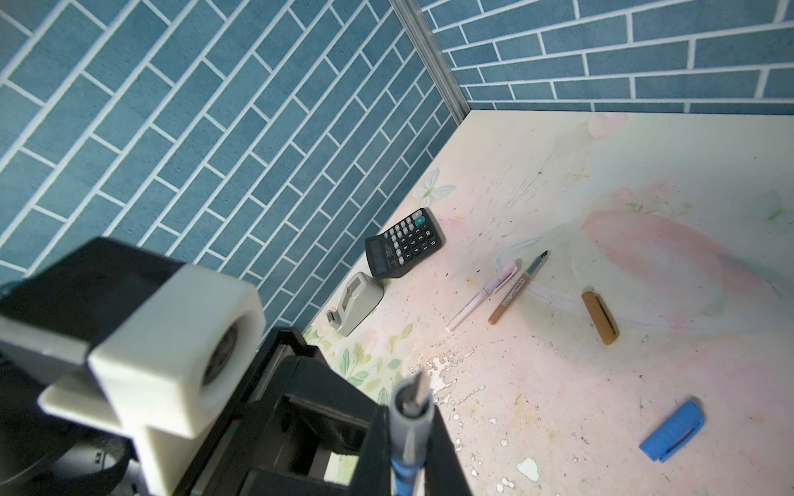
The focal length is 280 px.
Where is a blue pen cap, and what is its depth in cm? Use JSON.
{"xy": [685, 422], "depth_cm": 23.9}
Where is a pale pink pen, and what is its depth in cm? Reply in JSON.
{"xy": [508, 271], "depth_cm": 40.5}
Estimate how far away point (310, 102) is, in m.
0.54
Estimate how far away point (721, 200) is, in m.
0.30
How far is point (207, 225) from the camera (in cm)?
52.1
